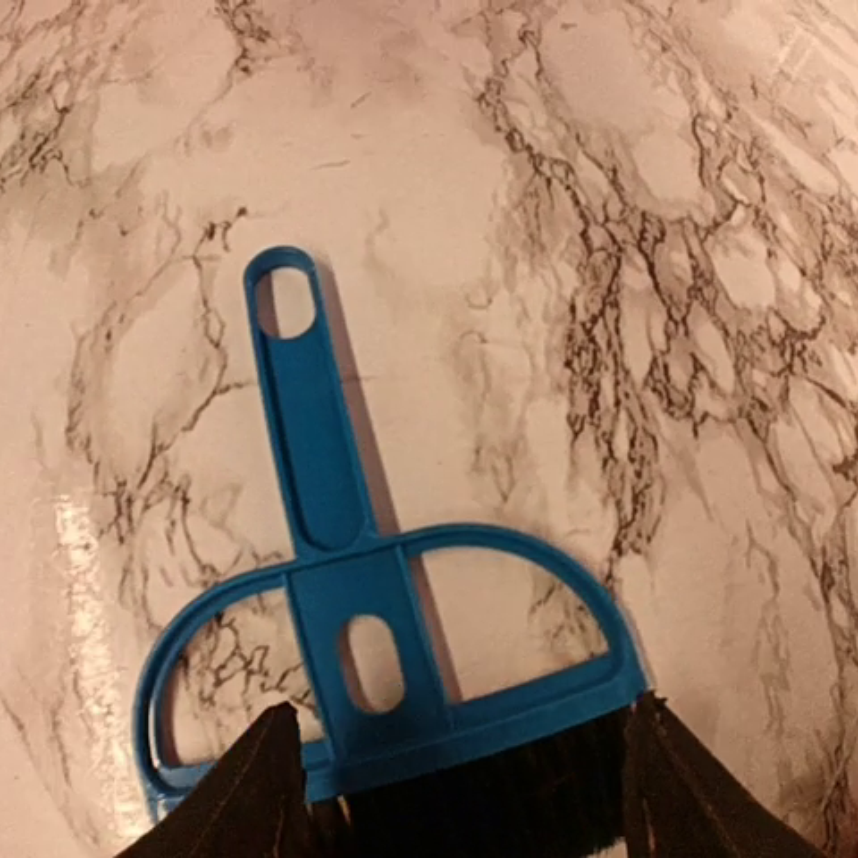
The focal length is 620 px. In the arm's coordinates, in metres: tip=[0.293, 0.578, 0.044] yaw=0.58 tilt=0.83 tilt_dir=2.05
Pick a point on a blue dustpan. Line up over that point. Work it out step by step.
Blue dustpan: pixel (351, 571)
Spot straight below the gripper: (450, 721)
Gap right in the image ≈ -0.021 m
Gap up in the image ≈ 0.032 m
Image right, in the arm's axes = (cos(yaw), sin(yaw)) = (cos(0.58), sin(0.58)) = (0.836, 0.548)
Image up, in the arm's axes = (-sin(yaw), cos(yaw)) = (-0.548, 0.836)
Move = gap right × image right + gap up × image up = -0.021 × (0.836, 0.548) + 0.032 × (-0.548, 0.836) = (-0.035, 0.015) m
Target = tip + move = (0.293, 0.578) + (-0.035, 0.015) = (0.258, 0.593) m
Length of the move = √((-0.035)² + 0.015²) = 0.038 m
Lined up to begin with (within 0.02 m)? 0.038 ≥ 0.02, so no
